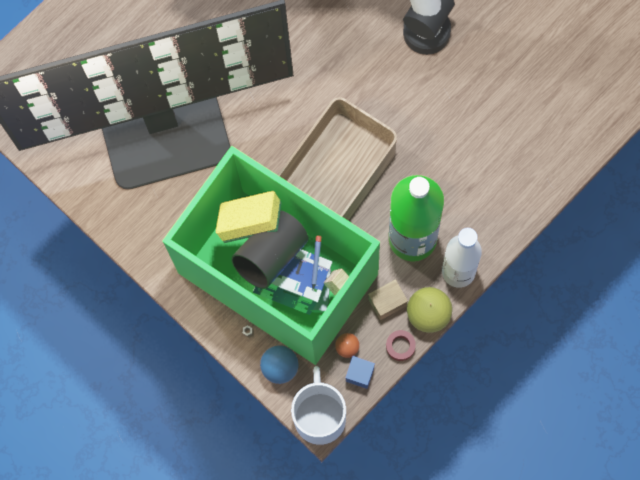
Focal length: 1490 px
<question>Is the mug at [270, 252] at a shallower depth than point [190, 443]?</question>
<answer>yes</answer>
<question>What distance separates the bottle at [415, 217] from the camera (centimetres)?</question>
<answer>244</answer>
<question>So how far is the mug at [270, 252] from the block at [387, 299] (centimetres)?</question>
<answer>26</answer>
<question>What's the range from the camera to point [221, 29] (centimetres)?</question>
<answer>237</answer>
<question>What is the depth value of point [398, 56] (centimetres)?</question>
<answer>278</answer>
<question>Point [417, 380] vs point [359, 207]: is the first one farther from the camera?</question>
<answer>yes</answer>
